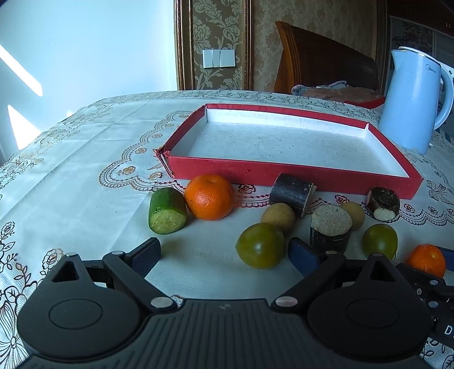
the green fruit at pixel x=260, y=246 measured width = 0.03 metres.
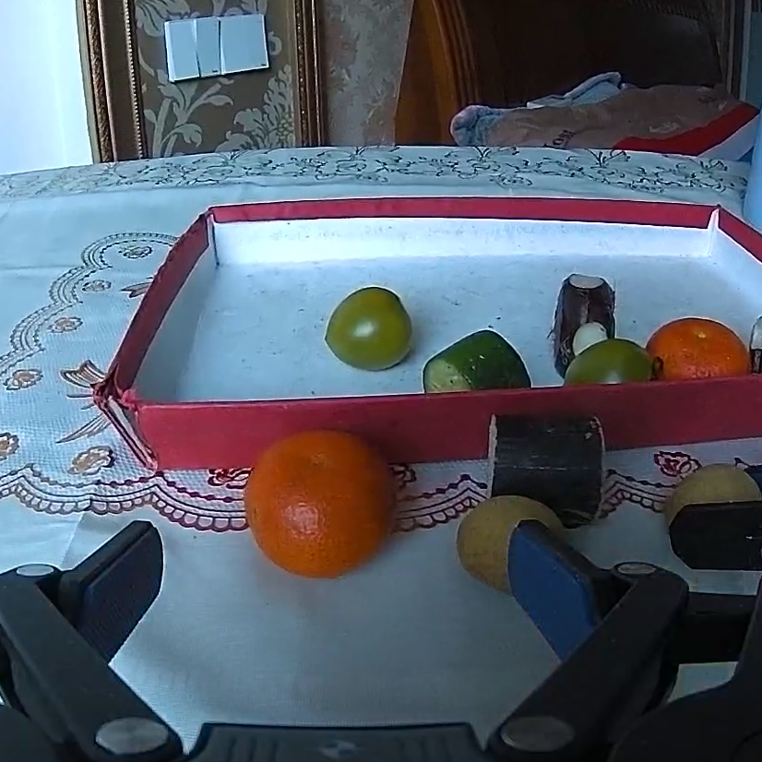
the orange at pixel x=321, y=492 measured width = 0.04 metres.
